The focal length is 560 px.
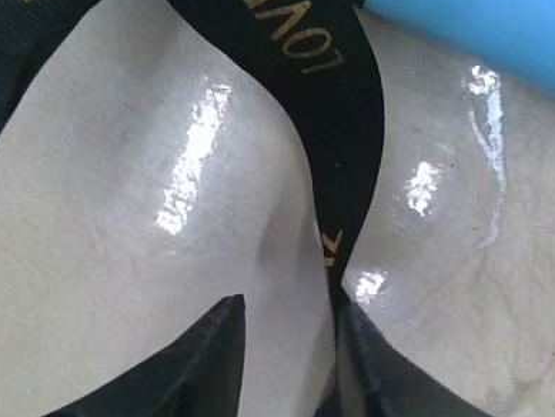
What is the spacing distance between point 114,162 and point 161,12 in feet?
0.144

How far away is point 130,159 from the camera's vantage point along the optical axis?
0.162 meters

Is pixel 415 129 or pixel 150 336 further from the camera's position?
pixel 150 336

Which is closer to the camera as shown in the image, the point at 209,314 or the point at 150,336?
the point at 209,314

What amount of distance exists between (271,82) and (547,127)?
80 mm

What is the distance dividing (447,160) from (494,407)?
0.284ft

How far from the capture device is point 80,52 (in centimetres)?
15.4

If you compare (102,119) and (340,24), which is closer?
(340,24)

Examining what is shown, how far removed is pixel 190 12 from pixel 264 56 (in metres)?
0.019

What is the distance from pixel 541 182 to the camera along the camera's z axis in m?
0.151

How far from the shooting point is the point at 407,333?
17.1 centimetres

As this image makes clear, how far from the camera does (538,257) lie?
0.520 feet

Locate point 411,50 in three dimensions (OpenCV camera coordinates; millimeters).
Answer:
(35, -41, 144)

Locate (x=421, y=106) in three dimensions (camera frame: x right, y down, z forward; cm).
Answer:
(3.9, -2.8, 14.8)

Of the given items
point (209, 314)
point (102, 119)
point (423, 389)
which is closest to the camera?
point (423, 389)

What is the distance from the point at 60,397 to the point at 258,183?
10.5 centimetres

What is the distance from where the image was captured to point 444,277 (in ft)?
0.537

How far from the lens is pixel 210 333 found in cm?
11.4

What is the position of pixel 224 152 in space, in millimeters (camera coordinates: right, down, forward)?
(-15, -16, 158)

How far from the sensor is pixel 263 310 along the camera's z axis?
0.571 feet

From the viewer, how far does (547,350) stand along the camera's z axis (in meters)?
0.168

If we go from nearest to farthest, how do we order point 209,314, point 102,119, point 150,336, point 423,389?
point 423,389, point 209,314, point 102,119, point 150,336

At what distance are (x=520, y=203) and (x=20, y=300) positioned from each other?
0.156m
